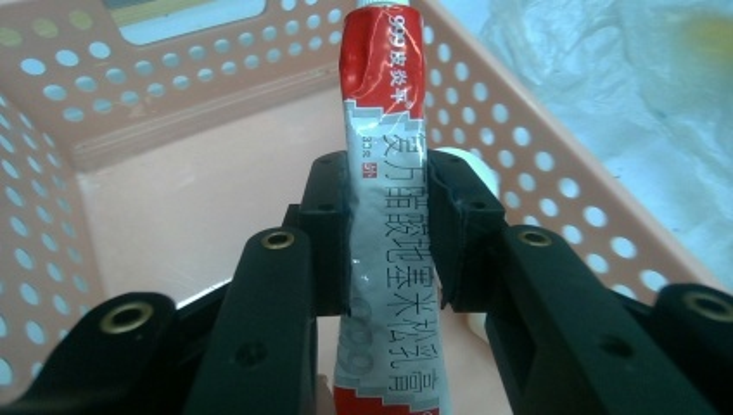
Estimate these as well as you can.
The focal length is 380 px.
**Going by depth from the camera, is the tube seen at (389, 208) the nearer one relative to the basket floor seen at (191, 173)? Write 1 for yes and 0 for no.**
1

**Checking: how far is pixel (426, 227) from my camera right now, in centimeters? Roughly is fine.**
9 centimeters

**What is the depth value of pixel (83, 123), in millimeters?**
212 millimeters

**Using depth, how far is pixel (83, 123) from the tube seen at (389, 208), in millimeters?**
209 millimeters

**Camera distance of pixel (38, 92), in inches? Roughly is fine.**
7 inches

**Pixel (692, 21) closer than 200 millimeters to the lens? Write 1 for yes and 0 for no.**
0

